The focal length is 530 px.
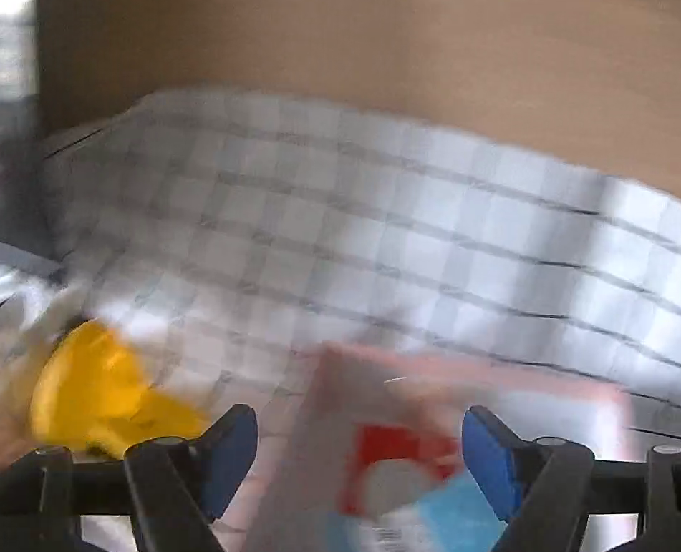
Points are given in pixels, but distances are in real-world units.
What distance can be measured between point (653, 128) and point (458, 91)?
0.428ft

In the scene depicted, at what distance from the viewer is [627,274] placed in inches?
13.05

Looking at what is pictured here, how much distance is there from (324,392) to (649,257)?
0.776 feet

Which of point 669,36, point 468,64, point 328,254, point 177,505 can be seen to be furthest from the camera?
point 328,254

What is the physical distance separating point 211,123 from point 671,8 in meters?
0.342

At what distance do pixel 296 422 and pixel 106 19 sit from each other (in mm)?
366

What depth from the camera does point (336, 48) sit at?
35.0 centimetres

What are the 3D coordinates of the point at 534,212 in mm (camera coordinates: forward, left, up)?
(342, -129, 43)

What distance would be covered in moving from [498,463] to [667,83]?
0.286 m

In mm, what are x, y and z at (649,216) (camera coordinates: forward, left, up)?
(308, -201, 41)

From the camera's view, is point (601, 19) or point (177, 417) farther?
point (177, 417)

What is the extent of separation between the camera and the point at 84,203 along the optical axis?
44.8 centimetres

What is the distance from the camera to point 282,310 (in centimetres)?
39.4

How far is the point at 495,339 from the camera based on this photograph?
373 millimetres

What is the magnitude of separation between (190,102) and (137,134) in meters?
0.061

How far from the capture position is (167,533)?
0.209 feet

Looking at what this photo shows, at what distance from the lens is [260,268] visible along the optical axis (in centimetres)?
39.6

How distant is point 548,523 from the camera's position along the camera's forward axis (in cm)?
6.5

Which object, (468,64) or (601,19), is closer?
(601,19)

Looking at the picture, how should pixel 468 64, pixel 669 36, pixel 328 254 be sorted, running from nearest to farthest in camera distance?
pixel 669 36 < pixel 468 64 < pixel 328 254

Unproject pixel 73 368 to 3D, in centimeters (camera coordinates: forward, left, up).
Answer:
(30.0, 16.5, -5.6)

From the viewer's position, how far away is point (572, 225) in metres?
0.343

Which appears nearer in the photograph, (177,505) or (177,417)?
(177,505)
